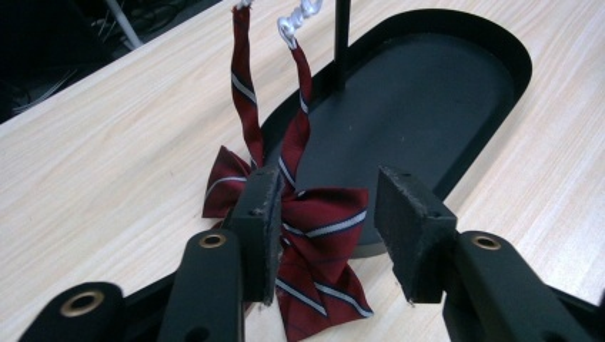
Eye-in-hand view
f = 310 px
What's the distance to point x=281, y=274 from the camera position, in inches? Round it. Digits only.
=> 8
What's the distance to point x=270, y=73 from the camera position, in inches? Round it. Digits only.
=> 14
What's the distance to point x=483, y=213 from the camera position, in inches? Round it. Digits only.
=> 9
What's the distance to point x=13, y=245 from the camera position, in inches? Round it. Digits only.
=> 10
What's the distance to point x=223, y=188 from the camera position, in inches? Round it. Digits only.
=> 9
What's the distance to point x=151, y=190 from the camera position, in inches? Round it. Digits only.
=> 11
